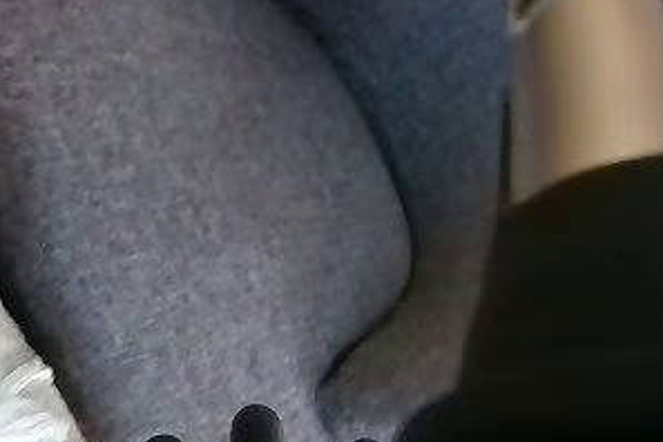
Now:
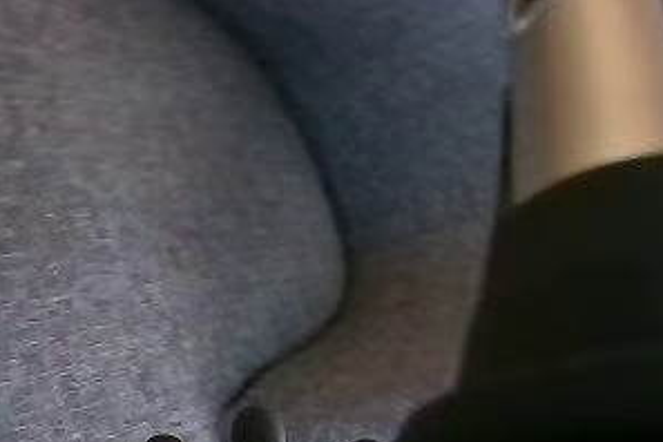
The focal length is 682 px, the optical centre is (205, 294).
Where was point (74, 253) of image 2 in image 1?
[185, 249]
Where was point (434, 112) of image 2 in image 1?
[496, 82]
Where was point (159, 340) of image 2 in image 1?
[262, 325]
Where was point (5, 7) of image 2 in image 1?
[102, 16]
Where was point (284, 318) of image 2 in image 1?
[364, 295]
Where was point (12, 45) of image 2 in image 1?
[112, 54]
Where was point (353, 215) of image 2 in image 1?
[417, 187]
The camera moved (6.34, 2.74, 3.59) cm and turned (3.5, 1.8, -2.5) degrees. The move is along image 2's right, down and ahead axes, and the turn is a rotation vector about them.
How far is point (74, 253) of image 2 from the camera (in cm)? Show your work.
Match in image 1: (185, 249)
Lens distortion: small
With the camera's turn undone = (185, 249) rotated by (-3.5, -1.8, 2.5) degrees = (165, 289)
Disparity in x = 165 - 74 = 91 px
Pixels from centre = 165 - 205 = -40 px
Depth = (focal length * move right - pixels from centre * move ahead) / disparity = (682 * 6.34 - (-40) * 3.59) / 91 = (4323.88 - (-143.6)) / 91 = 4467.48 / 91 = 49.1 cm
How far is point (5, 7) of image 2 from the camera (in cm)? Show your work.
Match in image 1: (102, 16)
Lens distortion: small
With the camera's turn undone = (102, 16) rotated by (-3.5, -1.8, 2.5) degrees = (94, 58)
Disparity in x = 94 - 5 = 89 px
Pixels from centre = 94 - 205 = -111 px
Depth = (focal length * move right - pixels from centre * move ahead) / disparity = (682 * 6.34 - (-111) * 3.59) / 89 = (4323.88 - (-398.49)) / 89 = 4722.37 / 89 = 53.1 cm
